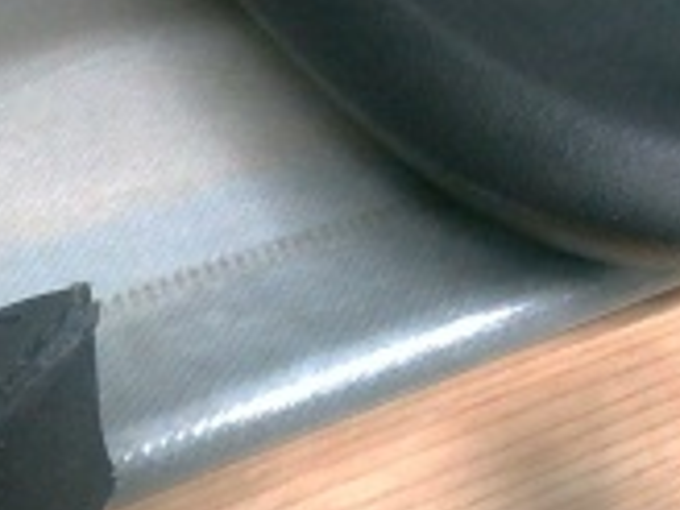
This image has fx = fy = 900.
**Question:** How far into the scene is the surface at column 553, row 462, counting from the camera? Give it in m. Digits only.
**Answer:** 0.120

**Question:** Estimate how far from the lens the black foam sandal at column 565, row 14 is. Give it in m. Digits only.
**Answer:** 0.125

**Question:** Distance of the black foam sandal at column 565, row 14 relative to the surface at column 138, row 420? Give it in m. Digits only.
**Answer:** 0.078

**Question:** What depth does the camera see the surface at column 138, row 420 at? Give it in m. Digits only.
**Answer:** 0.113

